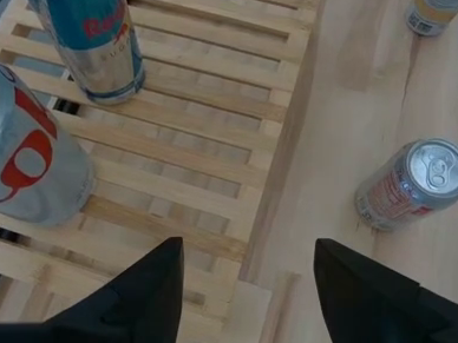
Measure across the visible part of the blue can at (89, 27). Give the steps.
Physical size ≈ 5.0 cm
Endpoints: (56, 47), (127, 6)
Apparent size = √((127 − 56)² + (47 − 6)²) = 82 px
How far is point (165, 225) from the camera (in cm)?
26.3
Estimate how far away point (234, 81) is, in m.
0.30
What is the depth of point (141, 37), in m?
0.32
